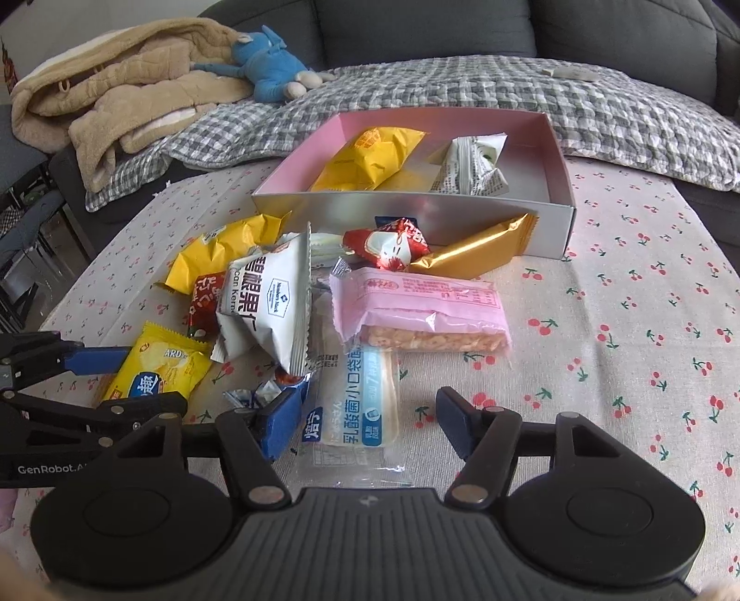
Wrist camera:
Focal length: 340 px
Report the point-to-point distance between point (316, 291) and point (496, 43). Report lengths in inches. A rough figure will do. 33
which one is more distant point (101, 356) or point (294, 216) point (294, 216)
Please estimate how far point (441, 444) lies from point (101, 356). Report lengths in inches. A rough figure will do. 8
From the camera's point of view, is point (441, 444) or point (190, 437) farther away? point (441, 444)
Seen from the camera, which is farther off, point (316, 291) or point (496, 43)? point (496, 43)
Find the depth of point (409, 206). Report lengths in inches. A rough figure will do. 9
